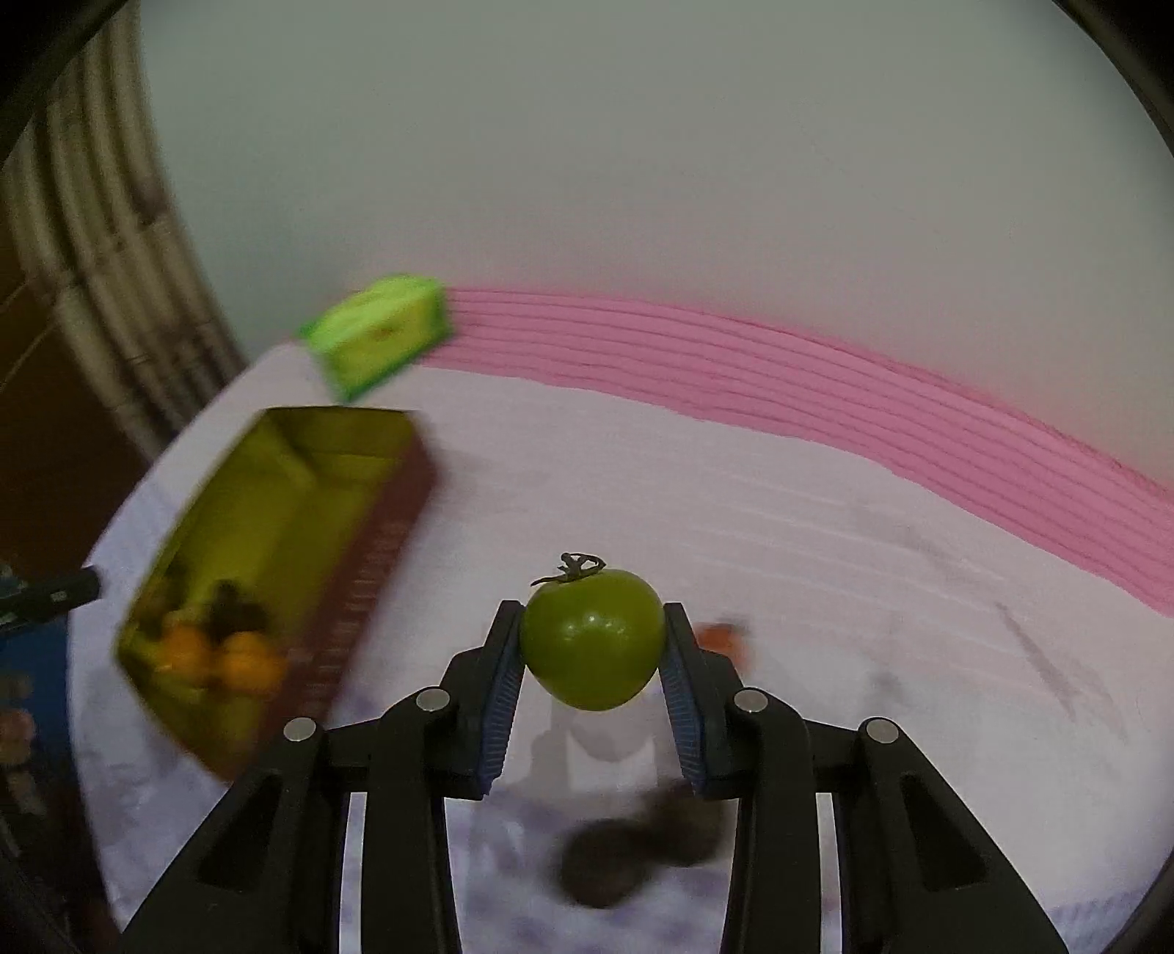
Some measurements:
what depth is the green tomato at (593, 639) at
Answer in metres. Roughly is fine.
0.10 m
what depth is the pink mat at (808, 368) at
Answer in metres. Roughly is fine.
0.33 m
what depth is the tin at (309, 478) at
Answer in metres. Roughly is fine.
0.30 m
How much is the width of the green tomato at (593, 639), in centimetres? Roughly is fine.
3 cm
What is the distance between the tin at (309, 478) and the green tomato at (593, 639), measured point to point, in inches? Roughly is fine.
12 in
